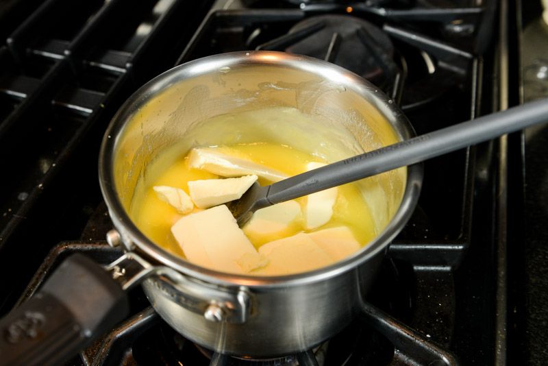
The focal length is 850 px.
the butter chunk at (x=230, y=165) depth from viewpoint: 0.465m
straight-line distance the saucepan interior at (x=253, y=90) to the butter chunk at (x=230, y=165): 0.044m
camera range to the saucepan interior at (x=253, y=90): 0.451m
sensor-to-grate bar at (x=434, y=49) distance: 0.536m
